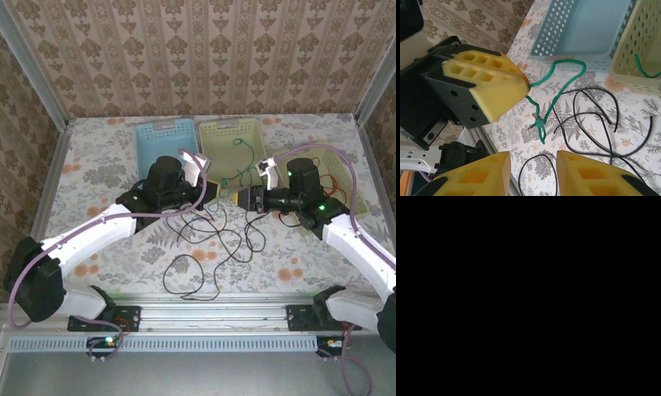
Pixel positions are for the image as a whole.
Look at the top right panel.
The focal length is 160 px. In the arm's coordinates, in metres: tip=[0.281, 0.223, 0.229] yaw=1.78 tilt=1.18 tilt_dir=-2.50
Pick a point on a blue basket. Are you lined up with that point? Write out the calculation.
Blue basket: at (555, 37)
Where the gripper would land if it went straight down: (640, 178)
Offset right in the image ~ -0.077 m
Offset up in the image ~ 0.340 m
Image right, in the arm's axes = (cos(yaw), sin(yaw)) = (cos(1.78), sin(1.78)) = (-0.208, 0.978)
Image up, in the arm's axes = (-sin(yaw), cos(yaw)) = (-0.978, -0.208)
Move = offset right * image right + offset up * image up = -0.077 * (-0.208, 0.978) + 0.340 * (-0.978, -0.208) = (-0.317, -0.146) m
Goal = tip + move = (0.281, 0.223) + (-0.317, -0.146) = (-0.036, 0.077) m
Distance to move = sqrt((-0.317)**2 + (-0.146)**2) = 0.349 m
Lined up (within 0.02 m)? 0.349 >= 0.02, so no
